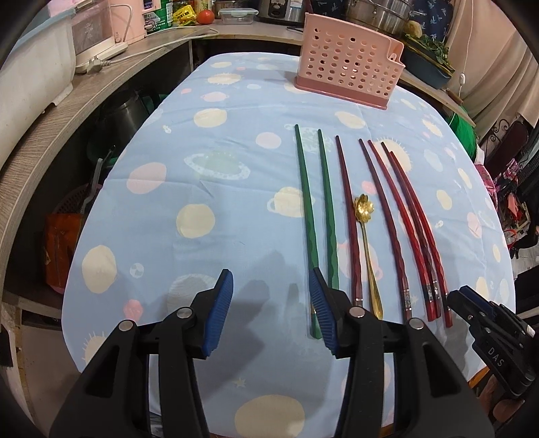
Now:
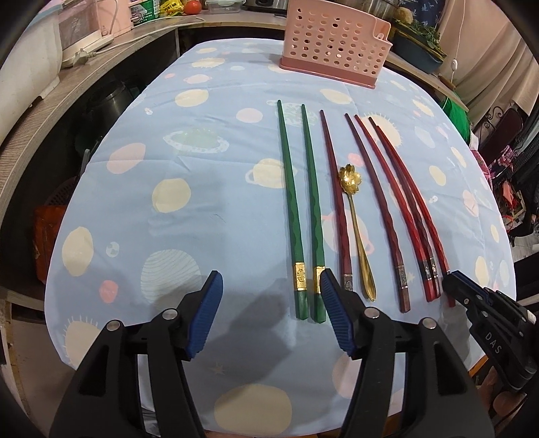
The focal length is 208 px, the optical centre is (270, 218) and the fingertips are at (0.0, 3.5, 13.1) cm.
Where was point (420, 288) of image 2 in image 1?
[422, 310]
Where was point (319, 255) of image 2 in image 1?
[334, 281]
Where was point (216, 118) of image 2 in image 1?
[236, 141]
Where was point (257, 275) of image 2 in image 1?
[276, 299]
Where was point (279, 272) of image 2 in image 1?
[297, 297]
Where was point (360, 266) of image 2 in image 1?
[370, 291]
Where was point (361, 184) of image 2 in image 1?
[373, 212]
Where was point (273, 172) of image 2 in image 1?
[292, 201]
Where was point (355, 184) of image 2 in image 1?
[368, 213]
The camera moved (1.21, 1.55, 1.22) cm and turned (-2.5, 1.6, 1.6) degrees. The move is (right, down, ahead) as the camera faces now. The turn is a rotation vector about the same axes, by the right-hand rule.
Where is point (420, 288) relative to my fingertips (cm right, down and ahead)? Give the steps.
Match in image 1: (422, 310)
Lens distortion: too large to triangulate
Depth by eye ≈ 14.1 cm
Right of the camera ≈ 13.3 cm
Down from the camera ≈ 6.3 cm
Offset = (right, down, depth) - fingertips = (13.3, 6.3, 14.1) - (0.0, 3.5, 13.1) = (13.3, 2.8, 1.0) cm
Is that point where the fingertips would close? no
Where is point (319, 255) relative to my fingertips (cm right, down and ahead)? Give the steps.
Match in image 1: (334, 281)
Lens distortion: too large to triangulate
Depth by eye ≈ 14.7 cm
Right of the camera ≈ 3.6 cm
Down from the camera ≈ 2.7 cm
Offset = (right, down, depth) - fingertips = (3.6, 2.7, 14.7) - (0.0, 3.5, 13.1) = (3.6, -0.8, 1.6) cm
Is that point where the fingertips would close? no
